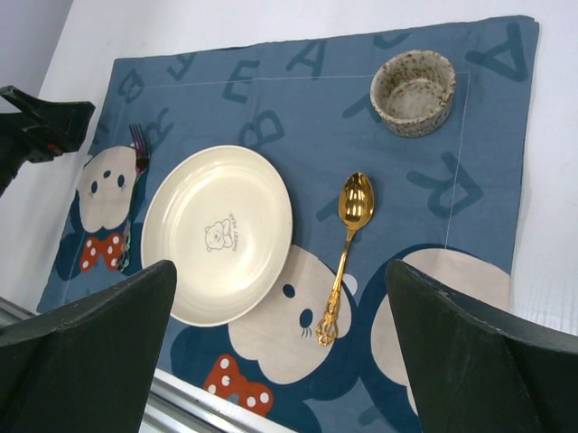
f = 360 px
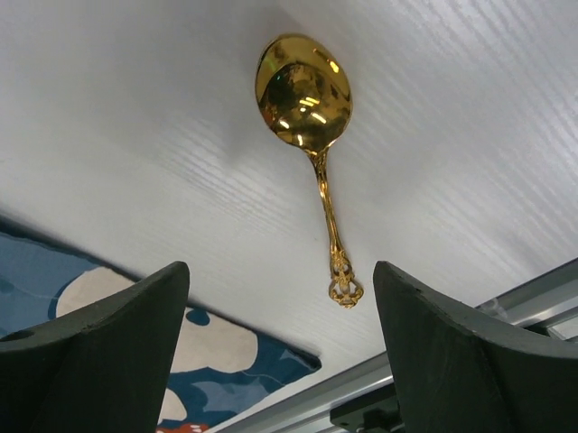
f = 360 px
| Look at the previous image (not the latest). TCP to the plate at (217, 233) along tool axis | 16.9 cm. |
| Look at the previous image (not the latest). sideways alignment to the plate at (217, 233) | 7.8 cm to the left. |
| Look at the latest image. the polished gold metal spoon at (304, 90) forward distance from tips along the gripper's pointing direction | 3.0 cm. |
